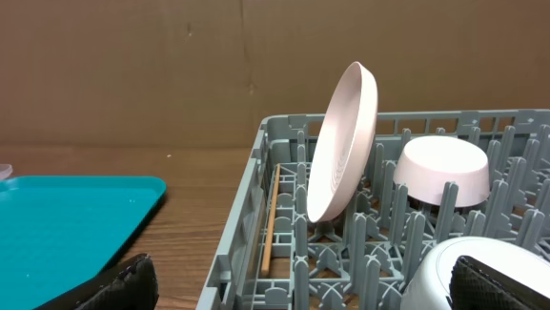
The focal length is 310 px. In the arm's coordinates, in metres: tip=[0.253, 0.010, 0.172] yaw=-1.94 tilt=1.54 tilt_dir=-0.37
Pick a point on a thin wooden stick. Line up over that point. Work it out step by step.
Thin wooden stick: pixel (276, 183)
Where the gripper would land: below the picture
Error right in the picture ≈ -0.043 m
Error up in the picture ≈ 0.321 m
Picture right, in the arm's axes = (cos(yaw), sin(yaw)) = (cos(-1.94), sin(-1.94)) = (-0.361, -0.933)
Picture up, in the arm's axes = (-sin(yaw), cos(yaw)) = (0.933, -0.361)
Move = error right · picture right + error up · picture up = -0.043 · (-0.361, -0.933) + 0.321 · (0.933, -0.361) = (0.315, -0.076) m
Goal = tip + move = (0.253, 0.010) + (0.315, -0.076) = (0.568, -0.066) m
Length of the move = √(0.315² + (-0.076)²) = 0.324 m
Lined up before the move (within 0.02 m)? 0.324 ≥ 0.02, so no
